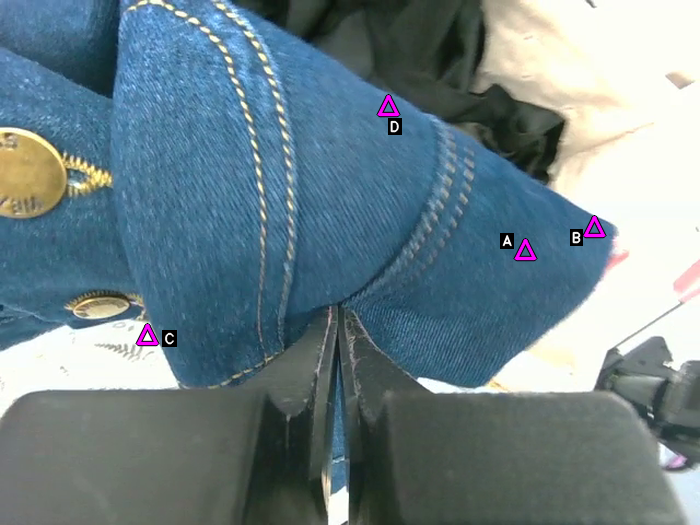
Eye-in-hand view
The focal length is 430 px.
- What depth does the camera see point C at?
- 35.0 cm
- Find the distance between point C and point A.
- 31.5 cm
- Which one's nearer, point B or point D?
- point D
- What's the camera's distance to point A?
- 12.6 cm
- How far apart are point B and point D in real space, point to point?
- 7.6 cm
